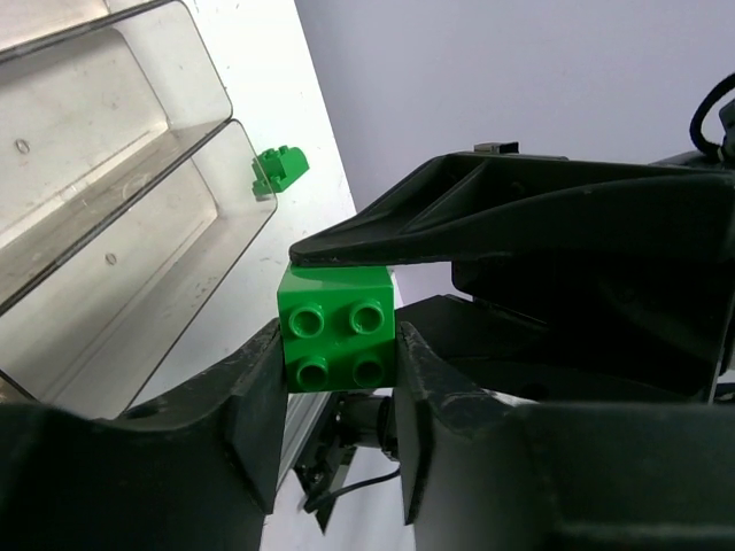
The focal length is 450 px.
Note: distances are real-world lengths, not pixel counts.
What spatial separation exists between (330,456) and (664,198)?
48.4 centimetres

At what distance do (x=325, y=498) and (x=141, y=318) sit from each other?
1.037 feet

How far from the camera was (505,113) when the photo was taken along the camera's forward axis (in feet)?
1.914

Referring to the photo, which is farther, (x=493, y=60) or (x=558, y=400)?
(x=493, y=60)

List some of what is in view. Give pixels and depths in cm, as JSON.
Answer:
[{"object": "small green studded plastic brick", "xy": [340, 332], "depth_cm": 12.5}]

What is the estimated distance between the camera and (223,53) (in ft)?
1.335

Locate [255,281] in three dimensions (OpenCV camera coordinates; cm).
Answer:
(-9.9, 0.2, 43.4)

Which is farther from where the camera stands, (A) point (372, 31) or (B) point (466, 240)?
(A) point (372, 31)

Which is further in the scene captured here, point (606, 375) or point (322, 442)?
point (322, 442)

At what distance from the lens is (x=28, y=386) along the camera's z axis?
244 millimetres

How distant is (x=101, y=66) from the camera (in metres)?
0.294

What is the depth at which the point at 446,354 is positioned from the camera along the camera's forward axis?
0.497 feet

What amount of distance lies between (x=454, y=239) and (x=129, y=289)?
25.2cm

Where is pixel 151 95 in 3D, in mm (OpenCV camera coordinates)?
(-153, -136, 330)

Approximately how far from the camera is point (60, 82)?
0.881 feet

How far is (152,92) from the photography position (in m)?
0.331

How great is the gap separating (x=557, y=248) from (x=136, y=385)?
223 millimetres

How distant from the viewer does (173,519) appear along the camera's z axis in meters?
0.061
